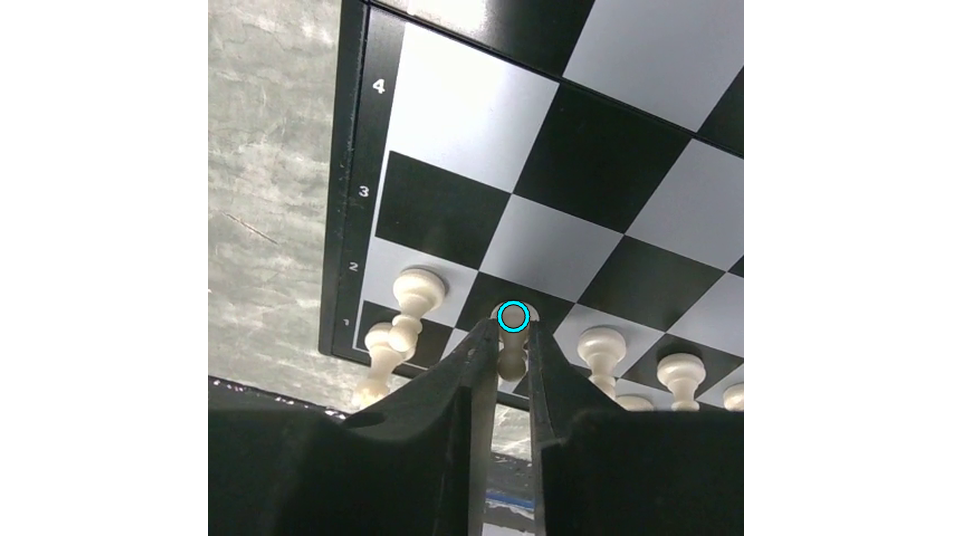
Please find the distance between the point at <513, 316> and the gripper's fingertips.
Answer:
0.3 centimetres
